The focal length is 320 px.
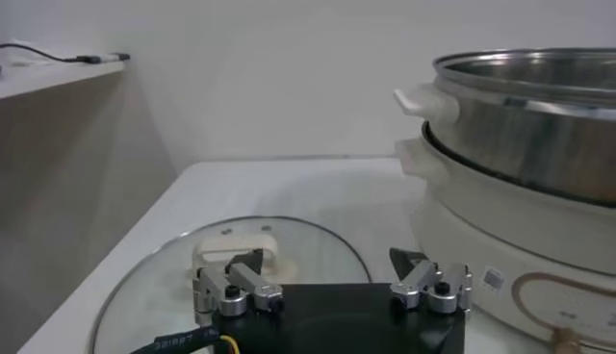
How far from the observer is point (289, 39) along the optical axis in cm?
56.5

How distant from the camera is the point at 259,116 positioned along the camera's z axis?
0.63 metres

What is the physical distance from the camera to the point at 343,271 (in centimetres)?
36.4

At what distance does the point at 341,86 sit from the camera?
0.60 metres

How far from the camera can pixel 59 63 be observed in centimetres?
52.8

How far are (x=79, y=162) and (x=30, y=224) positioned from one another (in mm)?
229

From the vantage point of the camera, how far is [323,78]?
59.2 cm

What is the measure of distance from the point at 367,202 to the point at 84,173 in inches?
24.03

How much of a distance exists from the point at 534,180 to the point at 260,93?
19.32 inches

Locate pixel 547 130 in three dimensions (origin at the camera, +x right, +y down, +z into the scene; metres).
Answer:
(0.158, -0.033, 0.209)

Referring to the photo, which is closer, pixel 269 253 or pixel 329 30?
pixel 269 253

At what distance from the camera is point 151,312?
32.1cm

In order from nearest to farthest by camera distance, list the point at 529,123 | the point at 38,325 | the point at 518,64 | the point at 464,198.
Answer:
1. the point at 529,123
2. the point at 464,198
3. the point at 518,64
4. the point at 38,325

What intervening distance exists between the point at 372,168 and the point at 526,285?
0.37m

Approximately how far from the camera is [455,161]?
274 mm

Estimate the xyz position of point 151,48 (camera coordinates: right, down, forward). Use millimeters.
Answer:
(-295, -243, 579)

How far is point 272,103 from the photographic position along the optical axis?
61.5 cm

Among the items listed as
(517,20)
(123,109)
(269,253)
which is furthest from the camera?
(123,109)

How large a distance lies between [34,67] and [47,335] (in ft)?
1.46

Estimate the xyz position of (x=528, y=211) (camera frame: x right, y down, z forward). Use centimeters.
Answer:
(16.6, 2.4, 23.8)

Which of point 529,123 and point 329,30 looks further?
point 329,30

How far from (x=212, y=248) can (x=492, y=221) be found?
258mm

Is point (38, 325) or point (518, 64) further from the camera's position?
point (38, 325)
